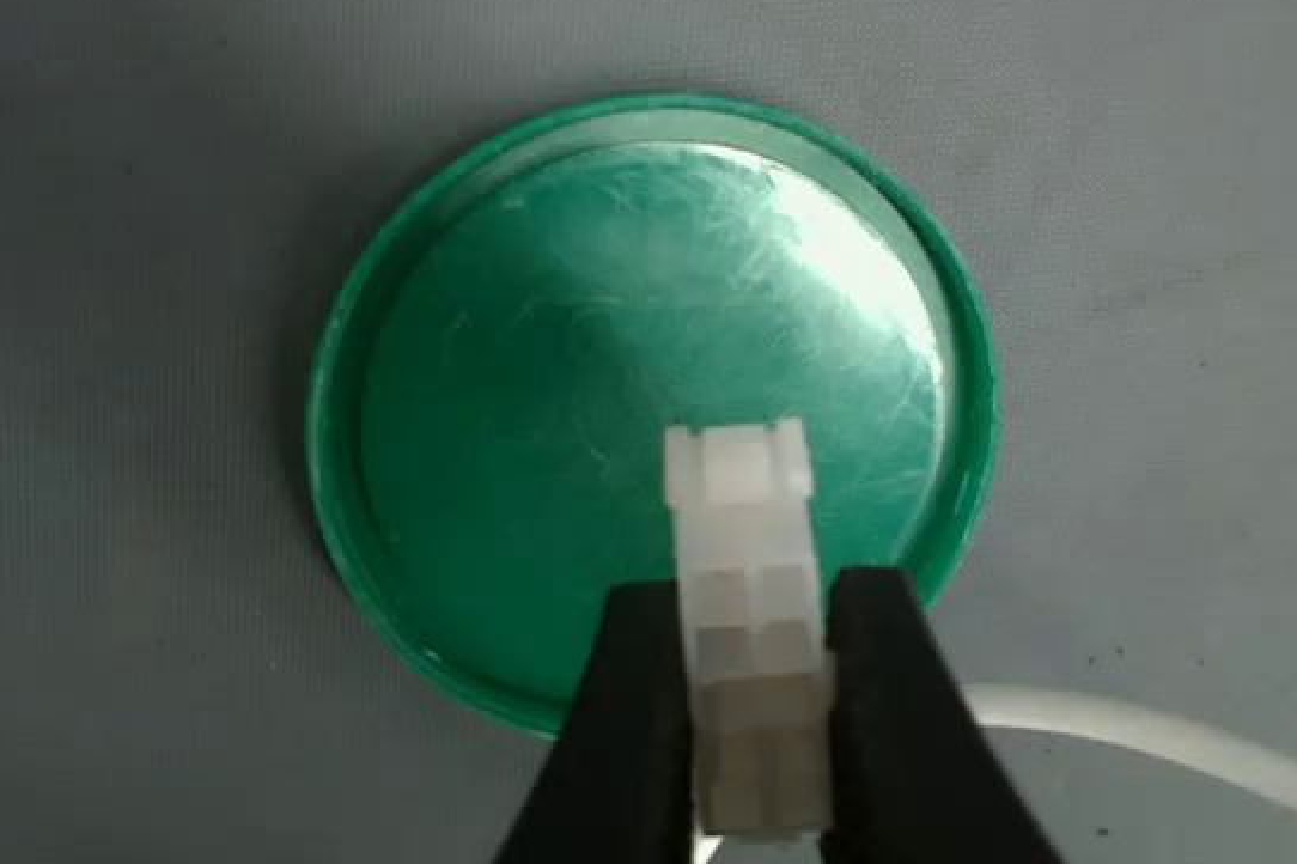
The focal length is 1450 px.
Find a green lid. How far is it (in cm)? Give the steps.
Position in the image: (637, 360)
Opposite edges: (314, 505), (968, 280)
Apparent size = sqrt((968 - 314)^2 + (505 - 280)^2) = 692 px
True size: about 8.4 cm
Distance from the camera = focal length * true size / apparent size = 1450 * 8.4 / 692 = 17.6 cm
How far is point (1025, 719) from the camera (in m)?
0.201
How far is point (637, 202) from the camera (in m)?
0.172
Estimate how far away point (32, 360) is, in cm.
17.6
